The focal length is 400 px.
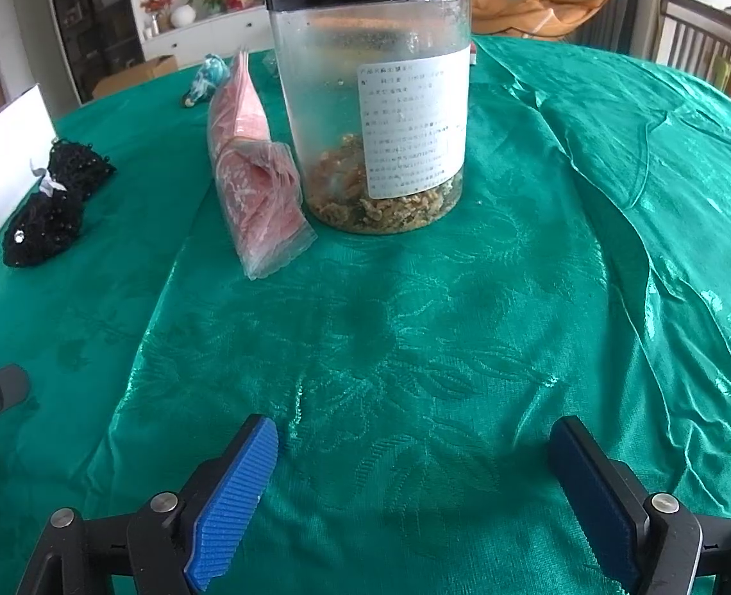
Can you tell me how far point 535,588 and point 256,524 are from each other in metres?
0.080

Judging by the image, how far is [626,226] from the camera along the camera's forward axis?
0.153m

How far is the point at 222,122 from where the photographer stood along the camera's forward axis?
0.207 m

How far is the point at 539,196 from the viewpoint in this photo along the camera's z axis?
0.184 meters

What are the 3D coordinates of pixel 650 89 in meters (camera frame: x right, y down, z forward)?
(0.319, -0.249, 0.322)

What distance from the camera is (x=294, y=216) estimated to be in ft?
0.530

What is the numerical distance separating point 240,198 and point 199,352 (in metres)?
0.069

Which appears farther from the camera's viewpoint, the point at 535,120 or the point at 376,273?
the point at 535,120

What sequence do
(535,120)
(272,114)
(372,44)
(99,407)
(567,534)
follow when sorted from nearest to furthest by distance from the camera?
(567,534)
(372,44)
(99,407)
(535,120)
(272,114)

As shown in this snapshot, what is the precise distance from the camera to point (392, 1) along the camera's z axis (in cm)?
9.8

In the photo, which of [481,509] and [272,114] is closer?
[481,509]

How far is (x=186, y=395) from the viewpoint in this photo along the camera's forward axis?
12.9 cm

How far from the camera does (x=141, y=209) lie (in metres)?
0.218

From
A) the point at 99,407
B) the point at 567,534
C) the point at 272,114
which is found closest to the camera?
the point at 567,534

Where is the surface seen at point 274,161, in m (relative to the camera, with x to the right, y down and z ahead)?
(-0.037, -0.054, 0.150)

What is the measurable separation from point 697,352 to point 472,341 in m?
0.094

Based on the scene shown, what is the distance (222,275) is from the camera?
167 millimetres

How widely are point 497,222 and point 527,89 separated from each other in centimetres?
20.4

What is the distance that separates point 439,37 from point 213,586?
7.39 inches

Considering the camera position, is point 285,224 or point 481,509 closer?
point 481,509

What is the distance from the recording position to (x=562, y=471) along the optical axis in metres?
0.090

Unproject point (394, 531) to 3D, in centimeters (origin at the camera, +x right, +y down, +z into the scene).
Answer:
(0.6, 6.3, 9.4)

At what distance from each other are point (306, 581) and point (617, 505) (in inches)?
3.17
